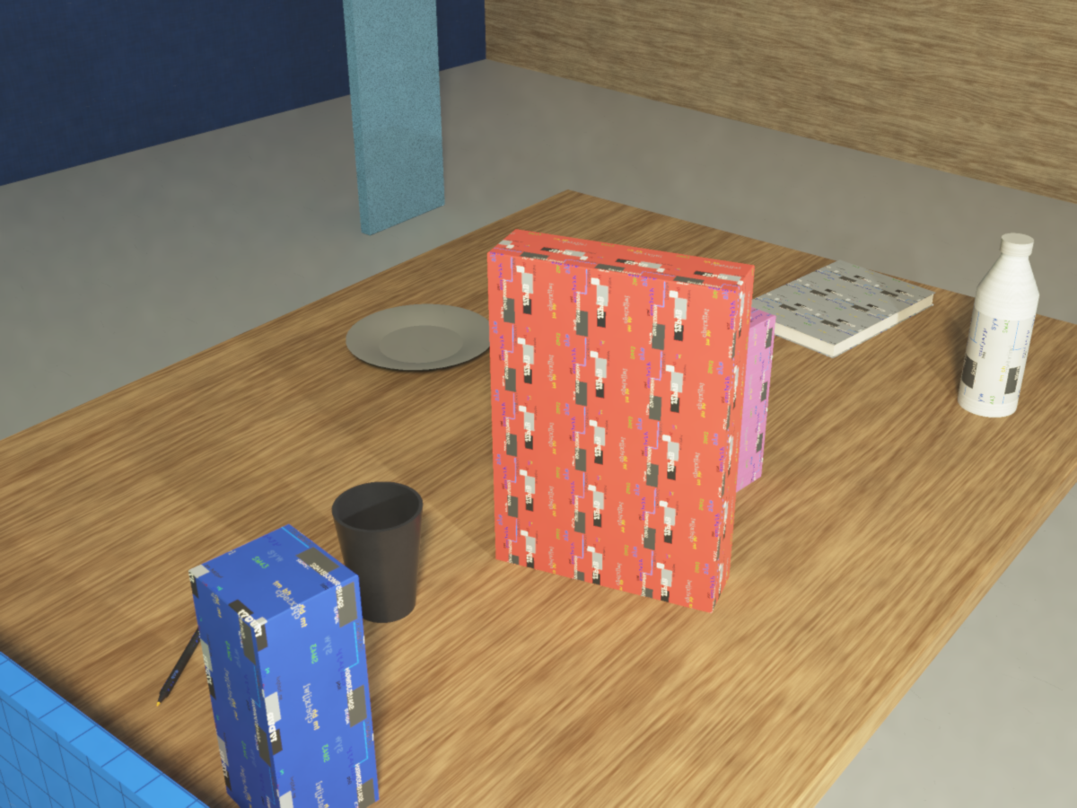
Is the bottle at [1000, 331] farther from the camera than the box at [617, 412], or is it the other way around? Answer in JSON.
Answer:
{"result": "bottle"}
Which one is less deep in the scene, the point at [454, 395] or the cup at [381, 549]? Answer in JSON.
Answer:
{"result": "cup at [381, 549]"}
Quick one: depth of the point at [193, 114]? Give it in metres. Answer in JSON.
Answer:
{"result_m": 4.39}
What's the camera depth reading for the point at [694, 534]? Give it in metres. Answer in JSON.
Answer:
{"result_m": 1.02}
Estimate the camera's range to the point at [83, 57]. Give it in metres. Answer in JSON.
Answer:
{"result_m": 4.04}
